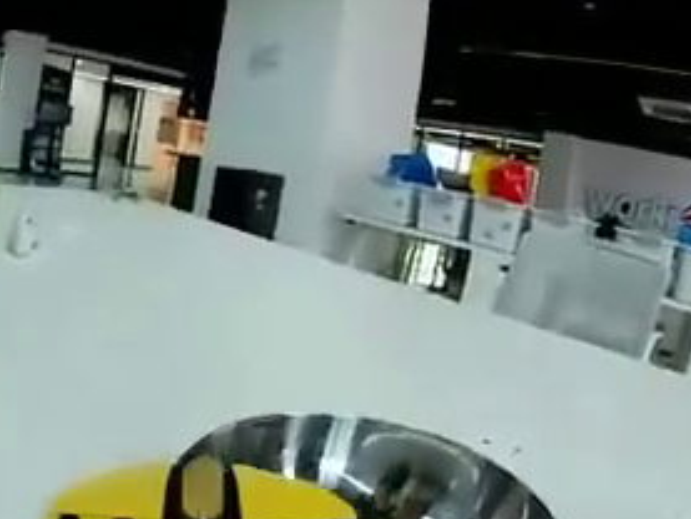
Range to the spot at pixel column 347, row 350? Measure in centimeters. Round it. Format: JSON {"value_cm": 73}
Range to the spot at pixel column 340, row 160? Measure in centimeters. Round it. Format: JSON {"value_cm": 312}
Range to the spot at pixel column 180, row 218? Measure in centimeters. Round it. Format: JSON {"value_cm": 158}
